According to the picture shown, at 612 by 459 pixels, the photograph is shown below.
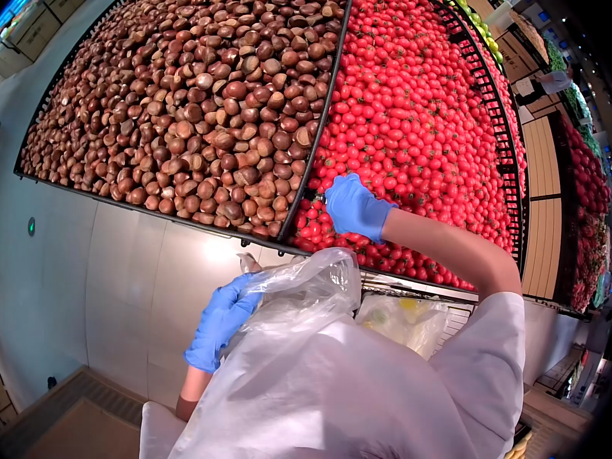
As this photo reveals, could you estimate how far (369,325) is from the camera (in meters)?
0.729

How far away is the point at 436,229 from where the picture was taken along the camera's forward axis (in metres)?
0.267

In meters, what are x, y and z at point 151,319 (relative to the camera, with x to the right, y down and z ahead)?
(-0.973, 0.579, 1.183)

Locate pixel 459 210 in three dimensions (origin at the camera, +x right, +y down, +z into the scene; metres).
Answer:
(0.334, -0.042, 0.430)

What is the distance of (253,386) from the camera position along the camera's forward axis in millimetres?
213

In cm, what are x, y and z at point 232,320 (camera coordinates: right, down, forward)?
(-9.5, 12.1, 28.3)

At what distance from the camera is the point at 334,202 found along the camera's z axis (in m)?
0.381

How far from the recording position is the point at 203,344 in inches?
10.43

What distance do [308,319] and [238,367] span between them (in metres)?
0.147

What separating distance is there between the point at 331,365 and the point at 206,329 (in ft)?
0.554

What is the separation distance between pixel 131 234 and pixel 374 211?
1456mm

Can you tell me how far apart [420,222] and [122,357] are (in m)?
1.794

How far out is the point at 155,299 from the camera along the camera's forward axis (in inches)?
47.23

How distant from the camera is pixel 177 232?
1.298m

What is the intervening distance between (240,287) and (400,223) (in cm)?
23.2

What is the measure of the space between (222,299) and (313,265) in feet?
0.440

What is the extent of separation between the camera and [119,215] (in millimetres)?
1147

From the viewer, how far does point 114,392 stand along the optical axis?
0.937 m
